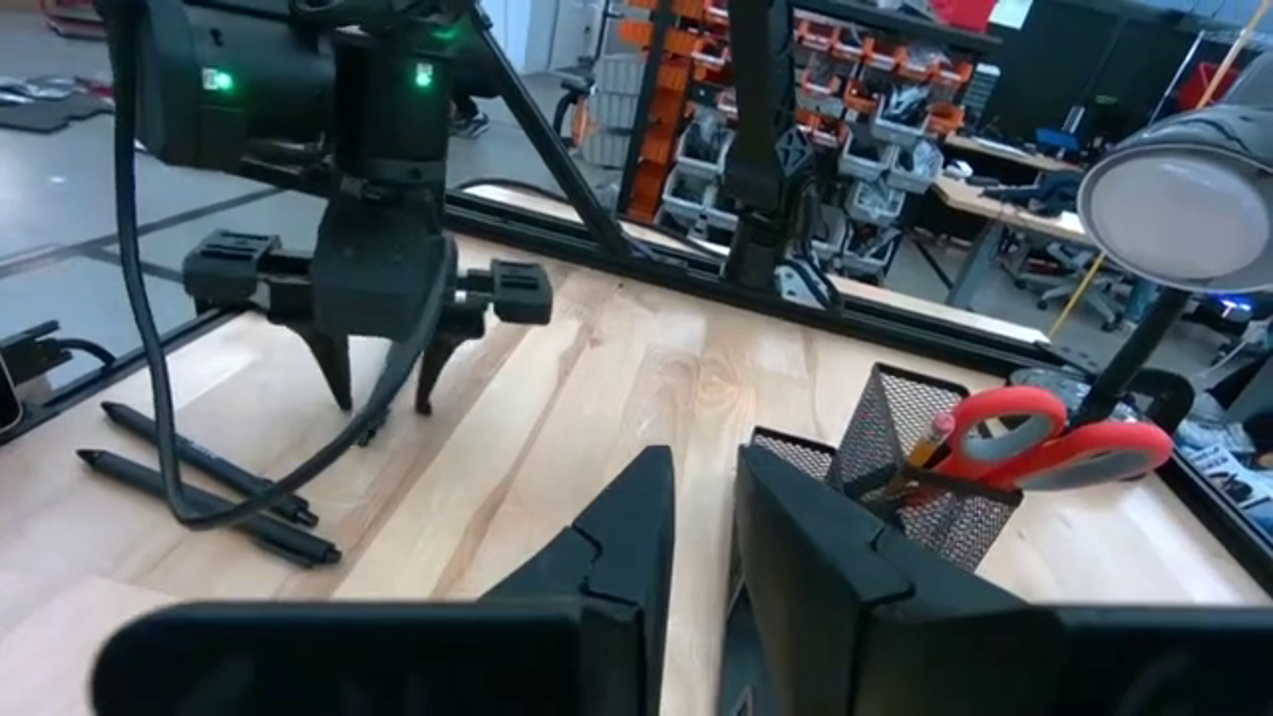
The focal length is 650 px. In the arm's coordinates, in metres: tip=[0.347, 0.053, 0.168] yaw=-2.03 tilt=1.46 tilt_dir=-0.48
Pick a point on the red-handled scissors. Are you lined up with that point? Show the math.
Red-handled scissors: pixel (1045, 458)
Going straight down, the gripper lands: below the picture
Gap right in the picture ~ 0.148 m
Gap up in the picture ~ 0.102 m
Picture right, in the arm's axes = (cos(yaw), sin(yaw)) = (cos(-2.03), sin(-2.03)) = (-0.443, -0.896)
Picture up, in the arm's axes = (-sin(yaw), cos(yaw)) = (0.896, -0.443)
Move = gap right * picture right + gap up * picture up = 0.148 * (-0.443, -0.896) + 0.102 * (0.896, -0.443) = (0.026, -0.178) m
Goal = tip + move = (0.347, 0.053) + (0.026, -0.178) = (0.373, -0.125) m
Distance to move = sqrt(0.026**2 + (-0.178)**2) = 0.180 m
Lined up (within 0.02 m)? 0.180 >= 0.02, so no
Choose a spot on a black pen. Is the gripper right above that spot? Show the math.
Black pen: pixel (307, 549)
Going straight down, the gripper lands: below the picture
Gap right in the picture ~ -0.127 m
Gap up in the picture ~ 0.126 m
Picture right, in the arm's axes = (cos(yaw), sin(yaw)) = (cos(-2.03), sin(-2.03)) = (-0.443, -0.896)
Picture up, in the arm's axes = (-sin(yaw), cos(yaw)) = (0.896, -0.443)
Move = gap right * picture right + gap up * picture up = -0.127 * (-0.443, -0.896) + 0.126 * (0.896, -0.443) = (0.169, 0.058) m
Goal = tip + move = (0.347, 0.053) + (0.169, 0.058) = (0.516, 0.111) m
Distance to move = sqrt(0.169**2 + 0.058**2) = 0.179 m
Lined up (within 0.02 m)? 0.179 >= 0.02, so no
